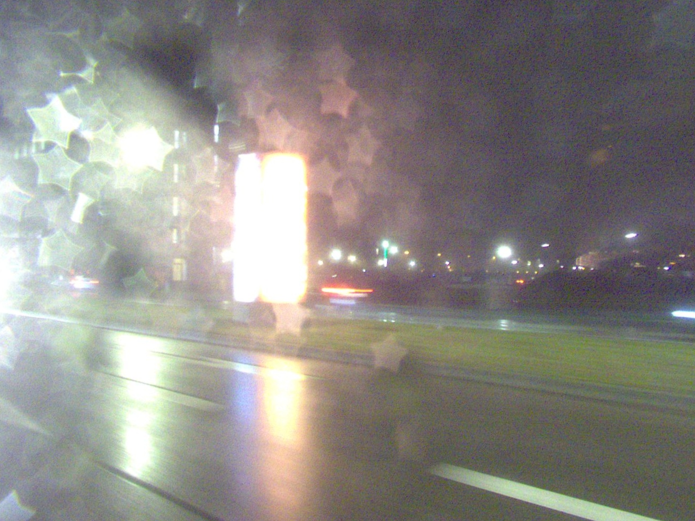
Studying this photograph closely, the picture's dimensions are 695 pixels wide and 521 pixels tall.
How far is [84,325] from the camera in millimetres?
13477

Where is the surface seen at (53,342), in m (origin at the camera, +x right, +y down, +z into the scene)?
(-6.16, 1.67, 10.70)

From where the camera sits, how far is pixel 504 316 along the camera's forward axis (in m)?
21.3

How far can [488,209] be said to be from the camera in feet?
75.2

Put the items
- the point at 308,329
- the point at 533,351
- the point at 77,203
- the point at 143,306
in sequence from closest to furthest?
1. the point at 533,351
2. the point at 308,329
3. the point at 143,306
4. the point at 77,203

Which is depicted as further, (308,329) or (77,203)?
(77,203)

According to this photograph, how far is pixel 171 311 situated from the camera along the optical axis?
54.4 feet

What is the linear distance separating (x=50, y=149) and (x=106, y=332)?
6642 centimetres

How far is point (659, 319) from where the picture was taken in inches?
810

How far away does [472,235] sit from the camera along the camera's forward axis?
23.1m

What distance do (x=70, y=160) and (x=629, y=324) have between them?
211ft

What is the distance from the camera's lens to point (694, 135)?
19657mm

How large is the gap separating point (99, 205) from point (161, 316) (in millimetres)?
51133

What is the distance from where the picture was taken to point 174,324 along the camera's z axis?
1212 centimetres

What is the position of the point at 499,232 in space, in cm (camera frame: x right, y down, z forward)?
(643, -118, 2288)

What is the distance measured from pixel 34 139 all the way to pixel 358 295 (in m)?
70.5

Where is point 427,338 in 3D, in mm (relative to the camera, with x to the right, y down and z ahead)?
(1454, 1409, 9903)

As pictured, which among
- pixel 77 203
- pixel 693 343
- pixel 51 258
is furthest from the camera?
pixel 51 258

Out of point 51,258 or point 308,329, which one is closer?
point 308,329

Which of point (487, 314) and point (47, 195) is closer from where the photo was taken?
point (487, 314)

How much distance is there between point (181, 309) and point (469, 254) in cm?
1256

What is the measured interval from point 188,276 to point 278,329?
2321 inches

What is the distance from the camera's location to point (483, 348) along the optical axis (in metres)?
8.95
